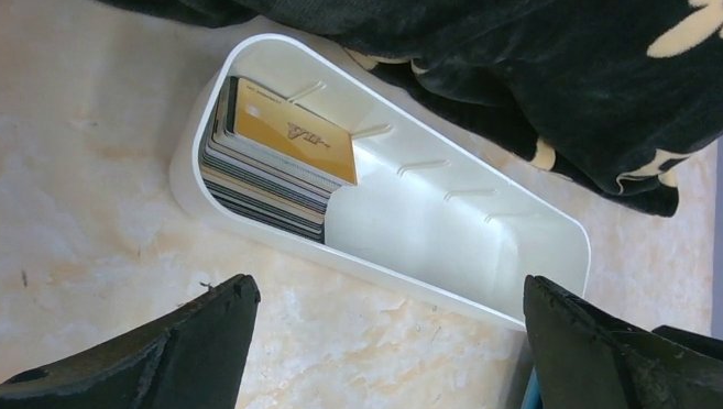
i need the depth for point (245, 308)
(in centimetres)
About 14 centimetres.

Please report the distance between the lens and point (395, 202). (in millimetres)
About 391 millimetres.

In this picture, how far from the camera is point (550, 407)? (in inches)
About 5 inches.

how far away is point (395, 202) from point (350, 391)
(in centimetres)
About 15 centimetres.

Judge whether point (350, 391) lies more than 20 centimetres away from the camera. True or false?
True.

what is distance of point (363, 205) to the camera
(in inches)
About 15 inches.

